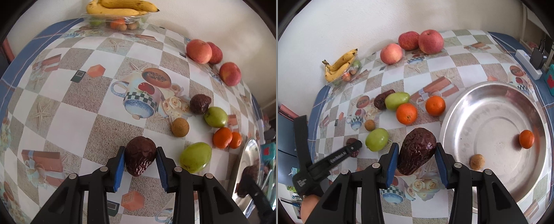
> Estimate the distance from the camera to the smaller date at x=140, y=157. (in mm) Just the number.
102
> Depth check: which is nearer the camera, the green fruit at x=196, y=157 or the spot at x=142, y=131?
green fruit at x=196, y=157
> Camera-wise, the spot at x=122, y=81 or the spot at x=186, y=78, which is closer?
spot at x=122, y=81
> Would you say the spot at x=216, y=90 or the spot at x=77, y=94 is farther from the camera?
spot at x=216, y=90
> Less than 85 mm from the camera: is that where the spot at x=60, y=68 is?
No.
